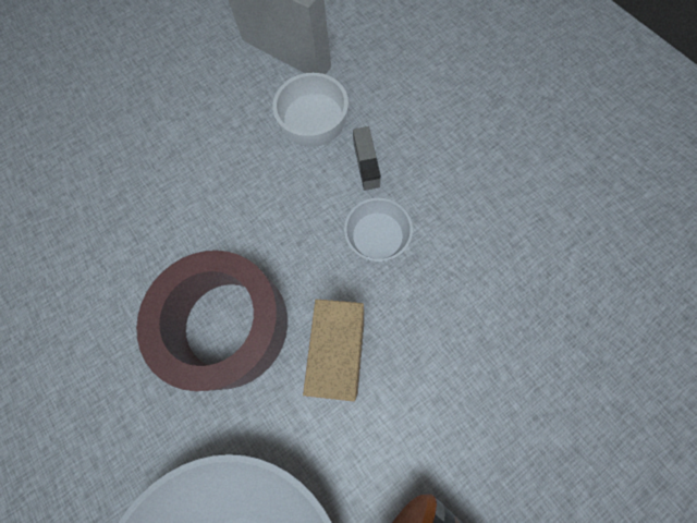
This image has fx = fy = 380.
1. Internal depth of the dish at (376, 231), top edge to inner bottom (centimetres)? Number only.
1.7
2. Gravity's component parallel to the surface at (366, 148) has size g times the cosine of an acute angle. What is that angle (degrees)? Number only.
90
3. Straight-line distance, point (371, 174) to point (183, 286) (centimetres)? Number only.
19.6
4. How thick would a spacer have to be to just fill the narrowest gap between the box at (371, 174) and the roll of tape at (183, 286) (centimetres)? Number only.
12.8
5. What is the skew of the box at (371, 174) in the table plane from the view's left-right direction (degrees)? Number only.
80
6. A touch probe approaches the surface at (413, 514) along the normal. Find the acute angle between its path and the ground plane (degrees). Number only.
0
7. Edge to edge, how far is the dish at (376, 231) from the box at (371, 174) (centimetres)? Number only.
2.0
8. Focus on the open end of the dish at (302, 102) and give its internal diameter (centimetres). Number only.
7.0
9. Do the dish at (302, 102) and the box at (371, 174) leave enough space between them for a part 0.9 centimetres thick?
Yes
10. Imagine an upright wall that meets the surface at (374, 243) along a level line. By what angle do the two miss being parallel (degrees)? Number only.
90
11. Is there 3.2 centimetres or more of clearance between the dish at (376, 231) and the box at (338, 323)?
Yes
